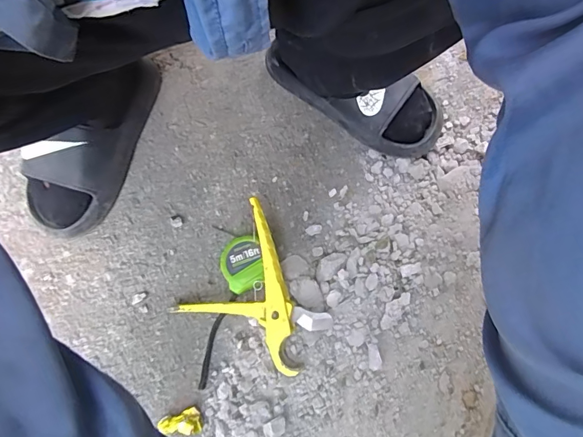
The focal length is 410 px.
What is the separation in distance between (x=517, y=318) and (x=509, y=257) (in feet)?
0.070

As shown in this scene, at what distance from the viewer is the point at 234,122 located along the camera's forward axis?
59.9cm

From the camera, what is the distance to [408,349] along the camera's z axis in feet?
1.521

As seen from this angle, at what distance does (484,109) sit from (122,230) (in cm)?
51.2

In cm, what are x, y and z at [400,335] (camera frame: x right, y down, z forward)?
(12.8, 13.6, 46.5)

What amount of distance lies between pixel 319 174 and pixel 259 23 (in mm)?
330

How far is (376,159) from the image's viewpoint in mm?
538

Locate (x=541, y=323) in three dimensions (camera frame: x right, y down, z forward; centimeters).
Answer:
(8.0, 3.4, 12.1)

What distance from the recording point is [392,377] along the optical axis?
460mm

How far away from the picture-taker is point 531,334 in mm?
124

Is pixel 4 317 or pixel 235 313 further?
pixel 235 313

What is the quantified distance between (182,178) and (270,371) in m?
0.280

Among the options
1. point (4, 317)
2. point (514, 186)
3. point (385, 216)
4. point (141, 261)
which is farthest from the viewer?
point (141, 261)

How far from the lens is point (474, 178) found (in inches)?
18.53

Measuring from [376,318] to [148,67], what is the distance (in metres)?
0.467

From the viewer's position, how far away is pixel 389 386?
45.9cm

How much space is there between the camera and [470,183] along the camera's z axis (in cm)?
47.0

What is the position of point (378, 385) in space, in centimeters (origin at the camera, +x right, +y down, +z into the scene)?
(10.1, 19.0, 46.1)

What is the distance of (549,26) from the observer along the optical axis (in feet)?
0.388

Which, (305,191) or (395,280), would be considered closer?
(395,280)

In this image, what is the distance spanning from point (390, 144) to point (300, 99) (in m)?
0.153

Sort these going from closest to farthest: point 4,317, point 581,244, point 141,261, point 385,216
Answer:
point 581,244, point 4,317, point 385,216, point 141,261

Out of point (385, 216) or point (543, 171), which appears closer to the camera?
point (543, 171)
